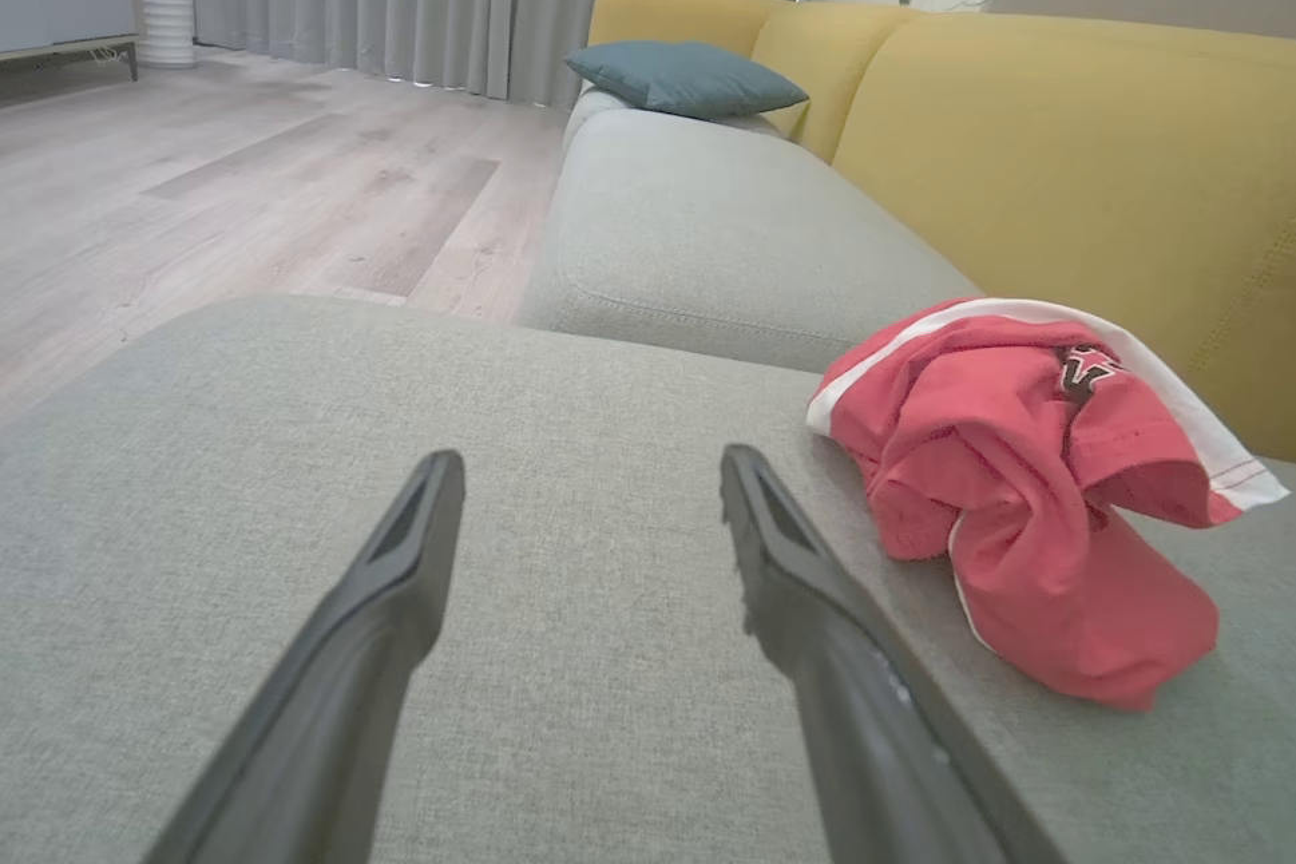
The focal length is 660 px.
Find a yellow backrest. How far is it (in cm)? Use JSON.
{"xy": [1168, 177], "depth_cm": 62.2}
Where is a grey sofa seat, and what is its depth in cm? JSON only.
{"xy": [722, 253], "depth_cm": 68.9}
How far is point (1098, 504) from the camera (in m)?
0.245
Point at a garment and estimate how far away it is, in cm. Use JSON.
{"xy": [1019, 424], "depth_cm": 21.8}
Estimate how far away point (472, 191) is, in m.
1.957
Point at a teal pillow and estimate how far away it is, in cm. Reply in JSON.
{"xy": [692, 79], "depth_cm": 156.2}
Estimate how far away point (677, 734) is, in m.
0.211
